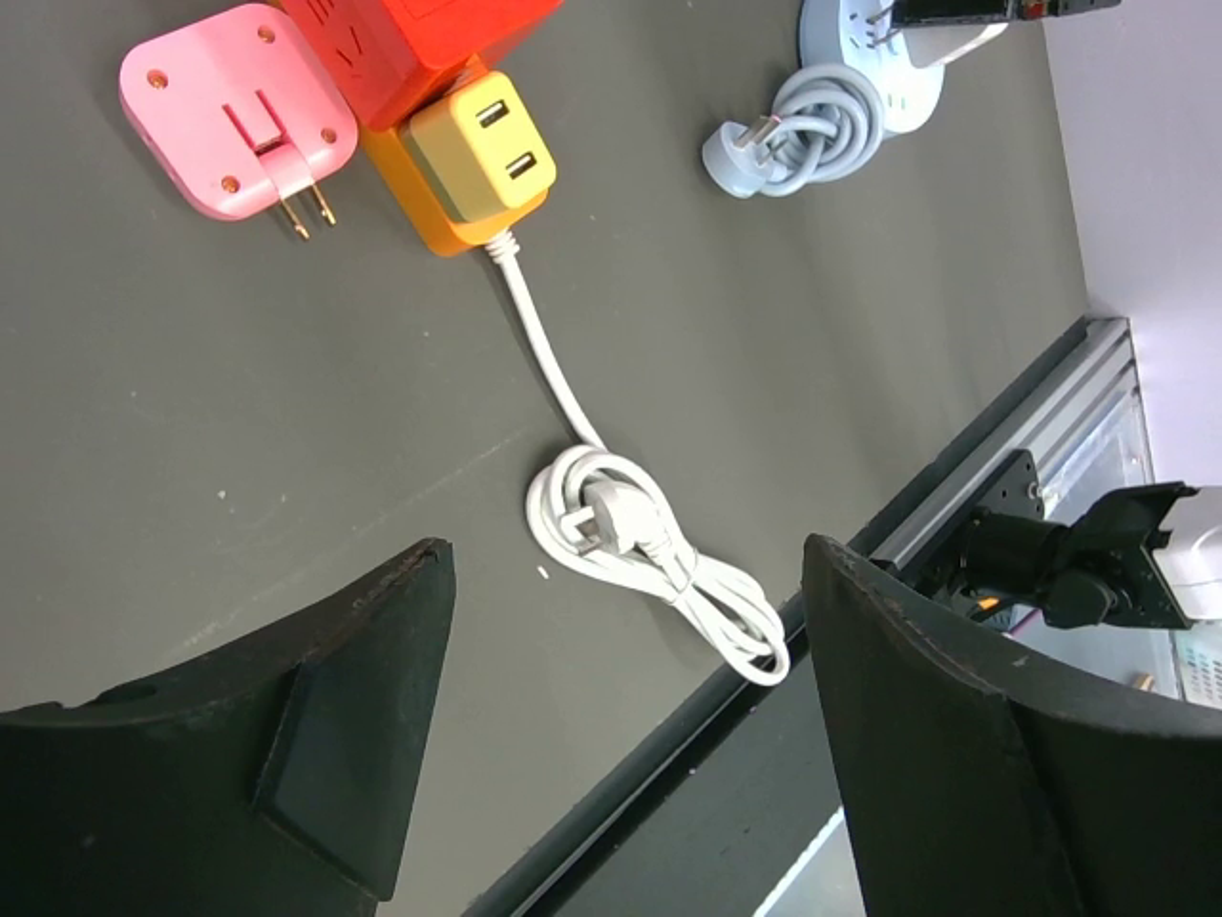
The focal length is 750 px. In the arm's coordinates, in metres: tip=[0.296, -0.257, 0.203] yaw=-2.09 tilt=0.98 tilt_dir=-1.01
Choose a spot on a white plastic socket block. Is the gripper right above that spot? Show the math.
White plastic socket block: at (837, 29)
Where the gripper would land: (365, 490)
Gap right in the image ≈ 0.241 m
Gap up in the image ≈ 0.238 m
Image right, in the arm's axes = (cos(yaw), sin(yaw)) = (cos(-2.09), sin(-2.09)) = (-0.496, -0.868)
Image up, in the arm's axes = (-sin(yaw), cos(yaw)) = (0.868, -0.496)
Move = gap right × image right + gap up × image up = 0.241 × (-0.496, -0.868) + 0.238 × (0.868, -0.496) = (0.087, -0.327) m
Target = tip + move = (0.296, -0.257) + (0.087, -0.327) = (0.383, -0.584) m
Distance to move = √(0.087² + (-0.327)²) = 0.338 m
Lined up (within 0.02 m)? 0.338 ≥ 0.02, so no
